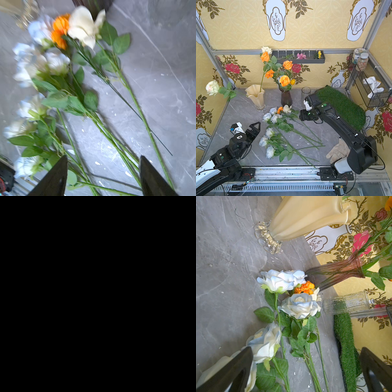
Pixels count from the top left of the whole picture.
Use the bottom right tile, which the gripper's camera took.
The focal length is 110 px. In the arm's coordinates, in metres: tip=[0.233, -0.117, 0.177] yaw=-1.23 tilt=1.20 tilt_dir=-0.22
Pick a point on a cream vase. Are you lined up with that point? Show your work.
Cream vase: pixel (304, 218)
Spot straight below the gripper: (223, 349)
Gap right in the picture ≈ 0.037 m
Gap up in the picture ≈ 0.241 m
Picture right, in the arm's axes = (cos(yaw), sin(yaw)) = (cos(-1.23), sin(-1.23)) = (0.334, -0.942)
Picture up, in the arm's axes = (-sin(yaw), cos(yaw)) = (0.942, 0.334)
Move = gap right · picture right + gap up · picture up = 0.037 · (0.334, -0.942) + 0.241 · (0.942, 0.334) = (0.239, 0.046) m
New position = tip + move = (0.233, -0.117) + (0.239, 0.046) = (0.472, -0.071) m
Distance to move = √(0.239² + 0.046²) = 0.243 m
Lined up (within 0.02 m)? 0.243 ≥ 0.02, so no
